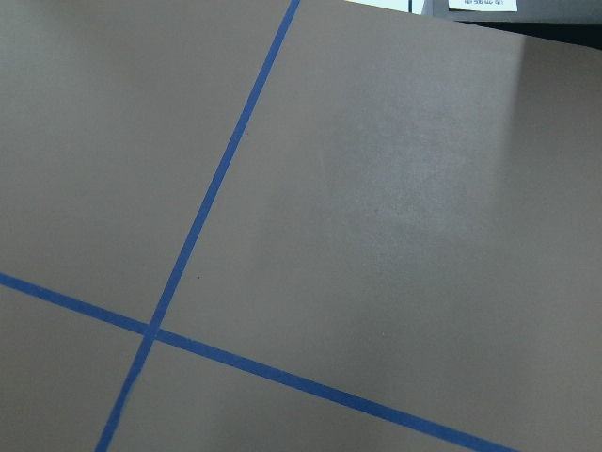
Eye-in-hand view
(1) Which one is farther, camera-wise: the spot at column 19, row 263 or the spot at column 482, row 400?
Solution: The spot at column 19, row 263, it's more distant.
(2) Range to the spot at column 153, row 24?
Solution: 19.4 inches or so.
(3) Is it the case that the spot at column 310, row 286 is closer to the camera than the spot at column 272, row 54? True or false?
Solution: True.
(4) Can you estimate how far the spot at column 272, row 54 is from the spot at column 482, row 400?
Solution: It's about 15.3 inches.
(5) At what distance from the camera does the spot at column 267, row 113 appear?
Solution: It's about 17.5 inches away.
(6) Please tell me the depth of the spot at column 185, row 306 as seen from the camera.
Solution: The spot at column 185, row 306 sits about 15.1 inches away.
